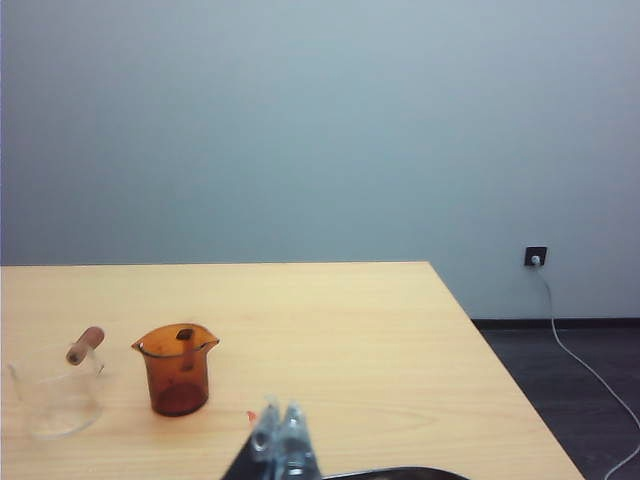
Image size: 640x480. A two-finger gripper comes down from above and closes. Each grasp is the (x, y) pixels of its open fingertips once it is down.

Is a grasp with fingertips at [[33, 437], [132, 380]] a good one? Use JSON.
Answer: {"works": false, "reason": "slips"}

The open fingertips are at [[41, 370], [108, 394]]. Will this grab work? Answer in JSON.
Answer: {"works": true}

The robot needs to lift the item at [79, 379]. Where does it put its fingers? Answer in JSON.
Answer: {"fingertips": [[7, 411], [108, 363]]}

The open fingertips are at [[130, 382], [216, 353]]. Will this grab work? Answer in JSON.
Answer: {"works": true}

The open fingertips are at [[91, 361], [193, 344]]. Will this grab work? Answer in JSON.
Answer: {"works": false, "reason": "slips"}

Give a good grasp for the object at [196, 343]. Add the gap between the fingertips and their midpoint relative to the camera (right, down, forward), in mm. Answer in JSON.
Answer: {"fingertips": [[124, 378], [229, 359]], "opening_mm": 90, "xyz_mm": [-131, 116, 408]}

